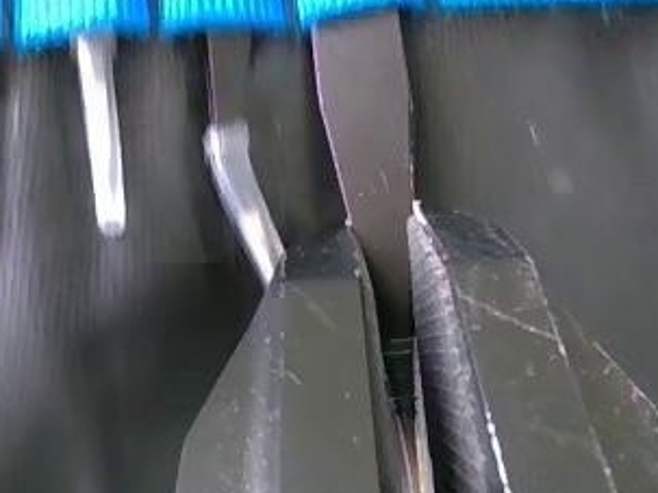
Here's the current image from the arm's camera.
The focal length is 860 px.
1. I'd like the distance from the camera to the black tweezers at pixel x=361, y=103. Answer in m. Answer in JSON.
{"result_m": 0.107}
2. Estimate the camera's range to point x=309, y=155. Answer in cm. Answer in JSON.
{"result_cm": 10.9}
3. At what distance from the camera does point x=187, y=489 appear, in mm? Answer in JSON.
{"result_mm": 65}
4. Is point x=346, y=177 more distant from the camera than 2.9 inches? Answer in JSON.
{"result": true}
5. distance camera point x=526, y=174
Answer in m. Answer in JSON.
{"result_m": 0.116}
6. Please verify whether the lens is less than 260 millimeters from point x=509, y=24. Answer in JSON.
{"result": true}
